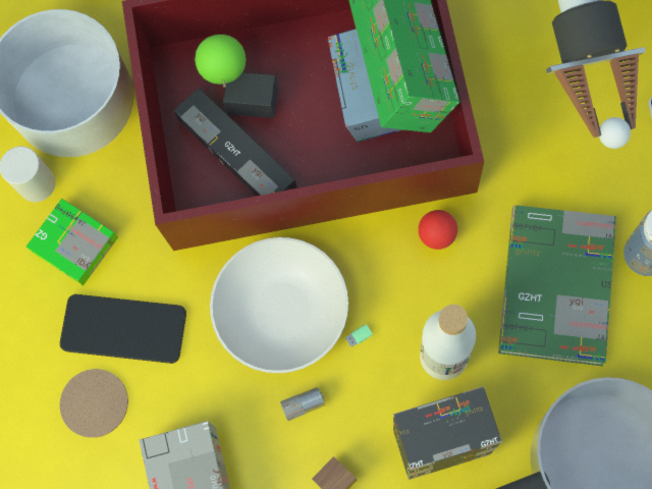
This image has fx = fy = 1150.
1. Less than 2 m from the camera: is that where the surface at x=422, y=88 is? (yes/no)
Yes
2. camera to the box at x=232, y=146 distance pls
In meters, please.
1.48 m
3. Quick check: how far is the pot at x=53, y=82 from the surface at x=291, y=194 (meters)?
0.41 m
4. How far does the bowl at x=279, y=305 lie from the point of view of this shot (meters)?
1.46 m
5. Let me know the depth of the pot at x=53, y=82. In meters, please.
1.56 m
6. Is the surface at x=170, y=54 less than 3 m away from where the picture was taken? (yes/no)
Yes
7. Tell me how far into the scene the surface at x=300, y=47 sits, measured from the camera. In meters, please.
1.56 m
